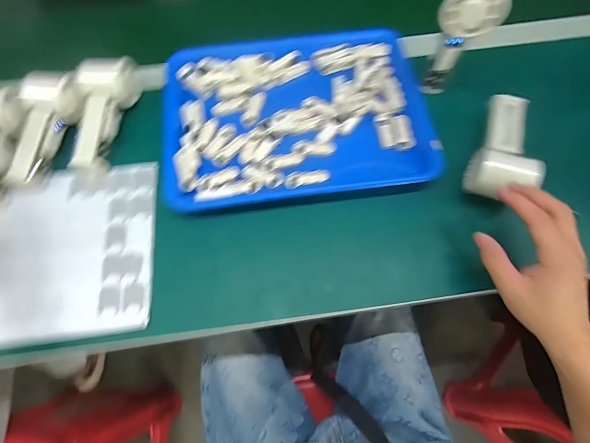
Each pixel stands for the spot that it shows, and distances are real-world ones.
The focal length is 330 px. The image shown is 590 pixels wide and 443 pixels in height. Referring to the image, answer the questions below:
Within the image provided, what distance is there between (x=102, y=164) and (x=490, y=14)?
0.472 m

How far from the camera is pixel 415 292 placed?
0.382 m

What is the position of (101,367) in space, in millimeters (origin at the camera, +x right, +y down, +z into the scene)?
(-570, 428, 969)

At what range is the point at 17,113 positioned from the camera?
0.408m

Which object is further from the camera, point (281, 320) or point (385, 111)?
point (385, 111)

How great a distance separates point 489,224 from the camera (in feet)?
1.292

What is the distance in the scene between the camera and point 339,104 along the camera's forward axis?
17.45 inches

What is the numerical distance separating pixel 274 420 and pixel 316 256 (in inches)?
9.92

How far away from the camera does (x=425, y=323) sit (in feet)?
3.261

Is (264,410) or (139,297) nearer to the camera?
(139,297)

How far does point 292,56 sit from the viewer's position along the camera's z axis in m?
0.477

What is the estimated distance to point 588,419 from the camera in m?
0.311

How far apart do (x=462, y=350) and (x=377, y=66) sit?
0.801 m

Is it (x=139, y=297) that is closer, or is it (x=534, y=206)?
(x=534, y=206)

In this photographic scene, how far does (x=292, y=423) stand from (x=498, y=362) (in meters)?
0.637

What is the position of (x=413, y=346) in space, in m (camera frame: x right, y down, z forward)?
(0.177, 0.186, 0.508)

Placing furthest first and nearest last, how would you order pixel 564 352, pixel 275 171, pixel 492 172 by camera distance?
pixel 275 171, pixel 492 172, pixel 564 352

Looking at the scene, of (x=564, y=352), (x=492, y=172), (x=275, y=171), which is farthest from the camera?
(x=275, y=171)

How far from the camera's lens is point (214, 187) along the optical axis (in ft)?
1.335

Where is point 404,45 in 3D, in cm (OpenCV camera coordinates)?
(15.2, -24.6, 46.8)

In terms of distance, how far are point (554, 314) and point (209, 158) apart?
0.400 meters

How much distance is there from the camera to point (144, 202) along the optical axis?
40.9cm

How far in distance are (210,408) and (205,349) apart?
82 mm
